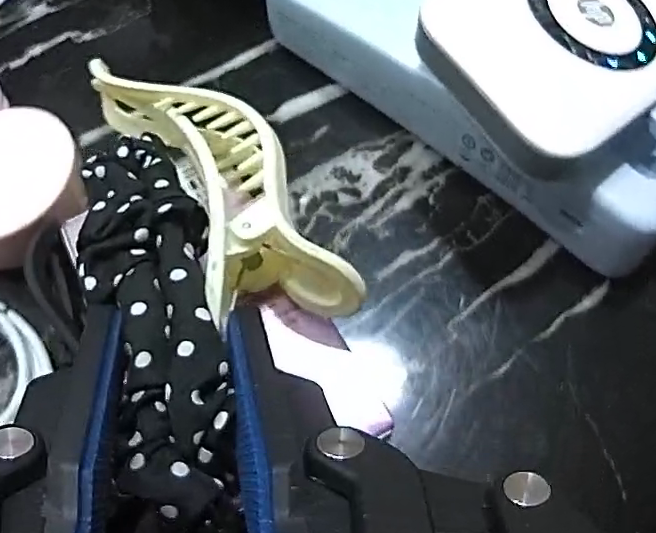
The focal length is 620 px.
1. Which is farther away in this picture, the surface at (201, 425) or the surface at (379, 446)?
surface at (201, 425)
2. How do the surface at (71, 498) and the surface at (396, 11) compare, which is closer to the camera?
surface at (71, 498)
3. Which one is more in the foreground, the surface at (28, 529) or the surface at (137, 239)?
surface at (28, 529)
